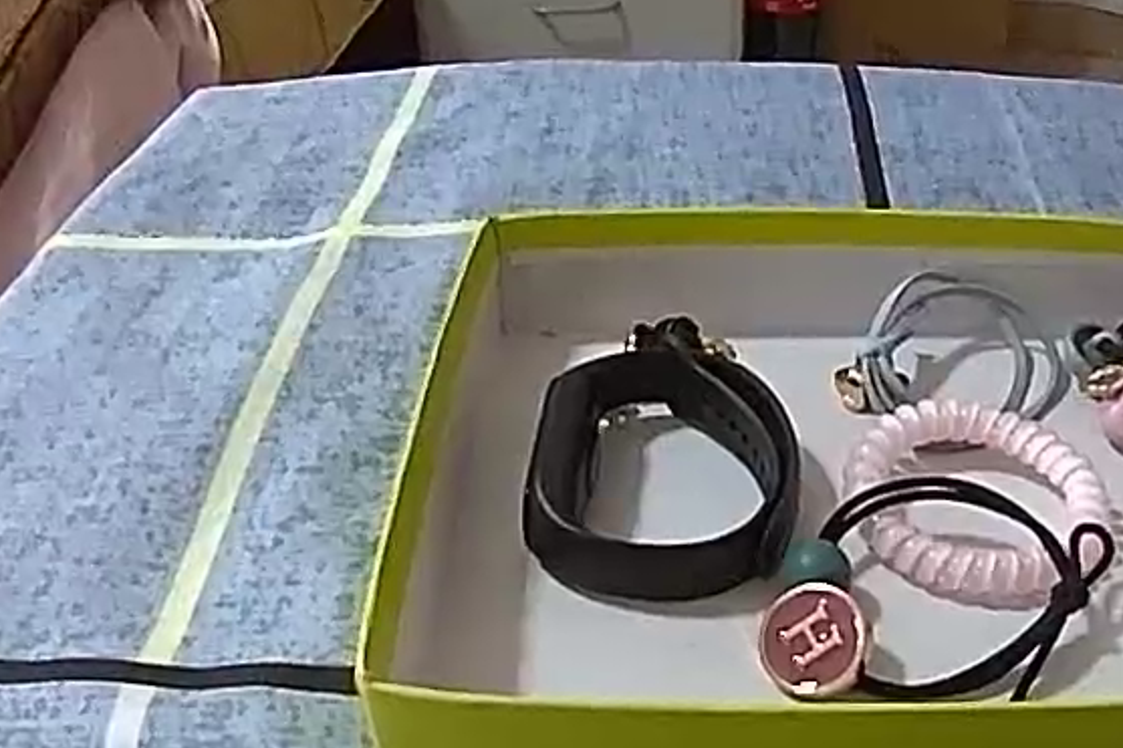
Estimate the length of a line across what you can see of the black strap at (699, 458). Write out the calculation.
Physical size ≈ 5.3 cm
Edge pixels: (531, 458), (797, 458)
Size in the image = 797 - 531 = 266 px
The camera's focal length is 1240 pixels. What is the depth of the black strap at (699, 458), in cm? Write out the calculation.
Depth = focal length · physical size / size in the image = 1240 · 5.3 / 266 = 24.7 cm
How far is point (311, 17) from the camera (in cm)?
107.9
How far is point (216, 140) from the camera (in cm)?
38.9
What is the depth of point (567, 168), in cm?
37.5
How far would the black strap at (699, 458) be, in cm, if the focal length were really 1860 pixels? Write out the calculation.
Depth = focal length · physical size / size in the image = 1860 · 5.3 / 266 = 37.1 cm
